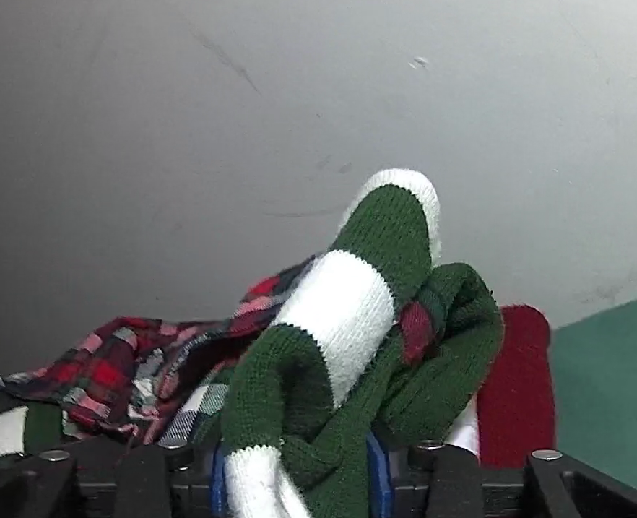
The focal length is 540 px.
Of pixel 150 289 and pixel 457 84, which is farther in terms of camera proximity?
pixel 150 289

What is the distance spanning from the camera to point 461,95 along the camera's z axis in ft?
0.86

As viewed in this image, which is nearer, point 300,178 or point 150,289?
point 300,178

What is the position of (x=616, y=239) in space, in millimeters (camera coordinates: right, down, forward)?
(176, -14, 283)

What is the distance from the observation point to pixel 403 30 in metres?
0.25

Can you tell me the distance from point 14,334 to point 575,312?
1.587ft

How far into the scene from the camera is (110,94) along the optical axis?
301 mm

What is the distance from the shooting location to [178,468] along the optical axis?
94mm

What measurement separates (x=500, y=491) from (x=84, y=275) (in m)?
0.38

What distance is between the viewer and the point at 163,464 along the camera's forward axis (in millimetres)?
84

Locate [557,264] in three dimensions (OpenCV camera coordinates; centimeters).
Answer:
(14.4, 0.2, 30.2)

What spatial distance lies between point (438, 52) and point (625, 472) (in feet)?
0.72

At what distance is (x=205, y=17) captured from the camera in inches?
10.41

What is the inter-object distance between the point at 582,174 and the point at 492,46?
8.6 cm

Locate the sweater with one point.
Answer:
(340, 326)

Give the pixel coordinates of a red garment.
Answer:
[521, 376]

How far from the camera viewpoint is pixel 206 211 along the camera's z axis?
33.7cm

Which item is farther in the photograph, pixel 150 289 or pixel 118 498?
pixel 150 289

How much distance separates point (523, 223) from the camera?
0.29 m
